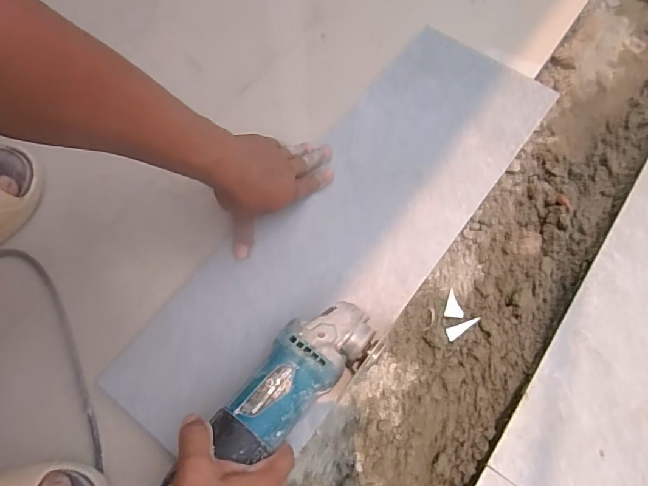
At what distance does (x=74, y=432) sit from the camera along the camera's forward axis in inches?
18.04

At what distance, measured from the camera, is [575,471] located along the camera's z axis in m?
0.532

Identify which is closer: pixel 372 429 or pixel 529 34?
pixel 372 429

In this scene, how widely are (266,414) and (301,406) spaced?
31mm

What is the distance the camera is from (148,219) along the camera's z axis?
0.535 metres

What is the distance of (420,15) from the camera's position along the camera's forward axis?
26.26 inches

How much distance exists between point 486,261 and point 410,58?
0.301 meters

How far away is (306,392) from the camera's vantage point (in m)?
0.408

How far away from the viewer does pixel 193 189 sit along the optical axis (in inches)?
22.13

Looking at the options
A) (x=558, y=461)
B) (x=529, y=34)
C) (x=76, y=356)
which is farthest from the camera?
(x=529, y=34)

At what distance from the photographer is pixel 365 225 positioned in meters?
0.532

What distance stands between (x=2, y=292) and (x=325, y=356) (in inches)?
14.24

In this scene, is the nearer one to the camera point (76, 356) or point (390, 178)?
point (76, 356)

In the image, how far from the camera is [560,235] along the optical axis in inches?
26.38

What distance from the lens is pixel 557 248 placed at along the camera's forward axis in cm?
67.1

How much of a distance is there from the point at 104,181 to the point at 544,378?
1.889 ft

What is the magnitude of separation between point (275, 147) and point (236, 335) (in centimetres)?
20.1

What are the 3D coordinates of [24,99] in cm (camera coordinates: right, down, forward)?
(-16.8, -8.0, 27.0)

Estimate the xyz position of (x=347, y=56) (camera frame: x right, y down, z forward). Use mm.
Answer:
(31, -247, 638)

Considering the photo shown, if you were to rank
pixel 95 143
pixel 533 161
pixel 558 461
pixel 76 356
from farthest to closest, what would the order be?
1. pixel 533 161
2. pixel 558 461
3. pixel 76 356
4. pixel 95 143

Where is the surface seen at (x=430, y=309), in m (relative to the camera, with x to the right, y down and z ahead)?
(0.145, 0.091, 0.656)

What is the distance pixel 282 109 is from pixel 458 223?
0.258 meters
